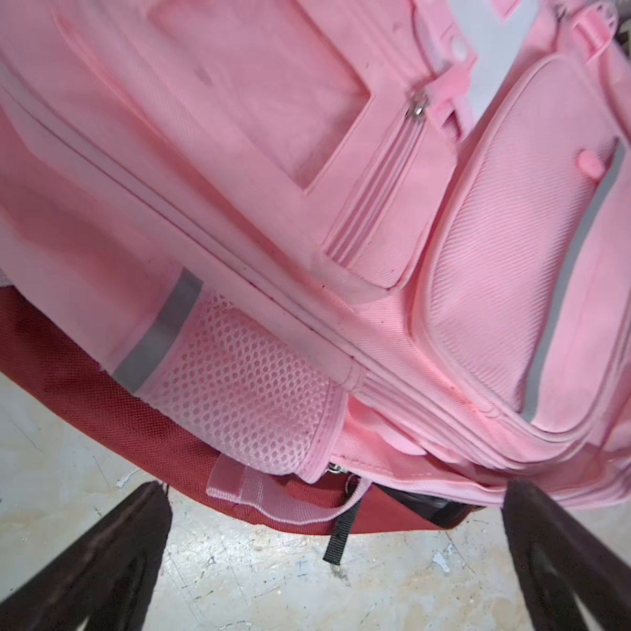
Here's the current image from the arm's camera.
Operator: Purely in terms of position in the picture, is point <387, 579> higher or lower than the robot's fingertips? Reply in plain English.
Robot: In the picture, point <387, 579> appears lower than the robot's fingertips.
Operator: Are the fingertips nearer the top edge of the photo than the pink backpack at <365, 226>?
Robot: No.
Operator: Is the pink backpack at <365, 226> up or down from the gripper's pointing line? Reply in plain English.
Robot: In the gripper frame, the vertical direction toward the pink backpack at <365, 226> is up.
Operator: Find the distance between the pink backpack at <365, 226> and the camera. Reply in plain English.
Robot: The camera is 146 millimeters from the pink backpack at <365, 226>.
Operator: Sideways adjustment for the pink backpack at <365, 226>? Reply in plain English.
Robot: 15 millimeters right, more or less.
